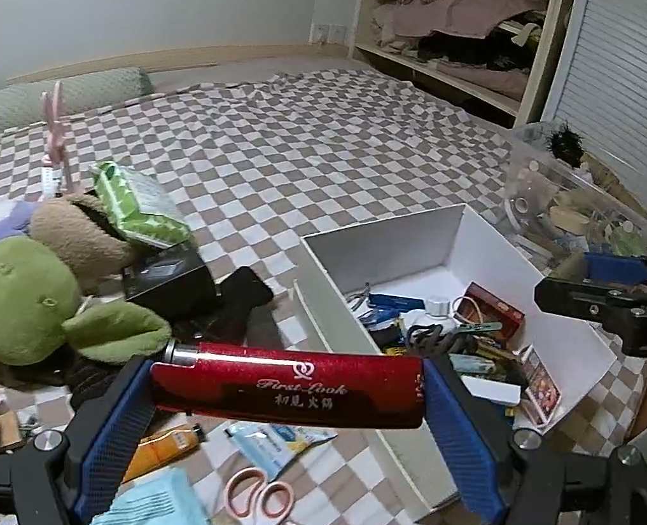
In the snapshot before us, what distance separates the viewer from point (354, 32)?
1451 mm

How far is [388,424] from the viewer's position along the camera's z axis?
10.5 cm

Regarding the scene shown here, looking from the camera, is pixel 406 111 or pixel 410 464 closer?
pixel 410 464

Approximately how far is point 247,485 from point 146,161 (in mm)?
645

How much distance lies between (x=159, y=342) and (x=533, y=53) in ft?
4.661

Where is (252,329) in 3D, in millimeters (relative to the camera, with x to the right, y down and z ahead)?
(-80, 76, 434)

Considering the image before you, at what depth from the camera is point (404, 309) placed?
0.519 metres

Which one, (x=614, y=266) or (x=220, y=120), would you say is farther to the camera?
(x=220, y=120)

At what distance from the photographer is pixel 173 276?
401mm

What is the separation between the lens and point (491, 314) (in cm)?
47.7

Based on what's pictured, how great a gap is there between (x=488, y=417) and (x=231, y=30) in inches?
55.03

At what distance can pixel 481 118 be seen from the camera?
1188 millimetres

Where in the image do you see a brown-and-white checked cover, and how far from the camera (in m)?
(288, 139), 0.871 m

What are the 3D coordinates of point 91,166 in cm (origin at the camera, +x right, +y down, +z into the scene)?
(-47.2, -19.9, 68.4)

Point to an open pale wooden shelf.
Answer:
[459, 4]

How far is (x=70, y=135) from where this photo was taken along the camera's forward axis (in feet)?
2.516

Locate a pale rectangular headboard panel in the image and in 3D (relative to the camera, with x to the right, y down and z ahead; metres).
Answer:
(147, 24), at (-0.526, -0.741, 0.957)

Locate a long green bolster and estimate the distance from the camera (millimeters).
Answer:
[2, 113], 726 millimeters

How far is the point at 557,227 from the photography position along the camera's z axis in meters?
0.631

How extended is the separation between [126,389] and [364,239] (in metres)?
0.416

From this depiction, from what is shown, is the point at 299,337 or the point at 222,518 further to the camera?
the point at 299,337
